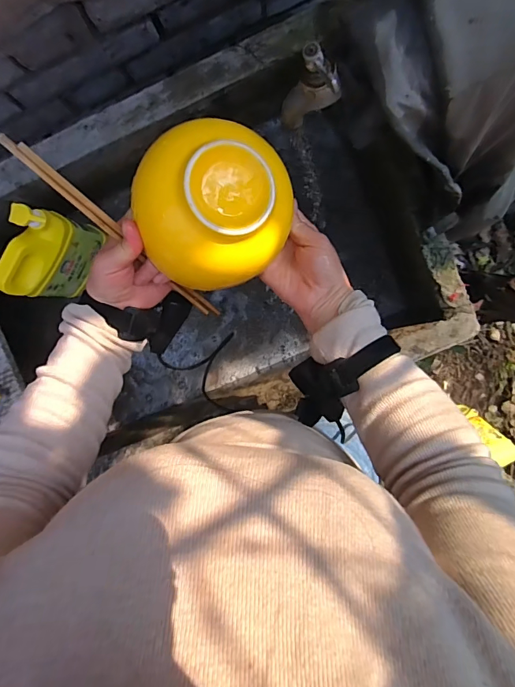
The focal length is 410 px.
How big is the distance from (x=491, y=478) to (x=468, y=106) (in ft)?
1.008

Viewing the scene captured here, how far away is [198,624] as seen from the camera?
0.188 metres

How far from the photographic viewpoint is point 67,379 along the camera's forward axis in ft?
1.289

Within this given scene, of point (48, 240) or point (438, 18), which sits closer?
point (438, 18)

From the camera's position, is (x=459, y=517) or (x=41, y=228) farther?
(x=41, y=228)

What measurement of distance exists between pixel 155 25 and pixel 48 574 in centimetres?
71.4

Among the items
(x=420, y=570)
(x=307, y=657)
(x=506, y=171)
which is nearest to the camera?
(x=307, y=657)

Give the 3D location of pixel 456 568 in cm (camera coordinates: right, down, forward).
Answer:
(11.8, 13.3, 24.5)

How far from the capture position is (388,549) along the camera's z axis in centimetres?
21.6

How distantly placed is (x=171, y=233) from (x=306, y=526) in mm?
260

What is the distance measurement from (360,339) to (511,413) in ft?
3.785

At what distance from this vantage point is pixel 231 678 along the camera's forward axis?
0.175m

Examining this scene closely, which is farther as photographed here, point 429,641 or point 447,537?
point 447,537

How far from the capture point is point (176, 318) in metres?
0.463

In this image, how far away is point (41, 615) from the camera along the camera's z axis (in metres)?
0.186

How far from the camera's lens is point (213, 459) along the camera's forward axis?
256mm

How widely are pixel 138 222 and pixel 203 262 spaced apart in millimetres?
68

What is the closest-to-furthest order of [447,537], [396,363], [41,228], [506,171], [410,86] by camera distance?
[447,537]
[410,86]
[396,363]
[506,171]
[41,228]

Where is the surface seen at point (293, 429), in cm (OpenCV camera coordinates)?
(3.5, 8.4, 40.6)

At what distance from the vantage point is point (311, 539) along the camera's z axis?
0.217 m

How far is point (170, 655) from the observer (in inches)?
7.00

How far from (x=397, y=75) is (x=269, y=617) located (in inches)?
14.49

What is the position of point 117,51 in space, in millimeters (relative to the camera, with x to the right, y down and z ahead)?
(-215, -449, 622)
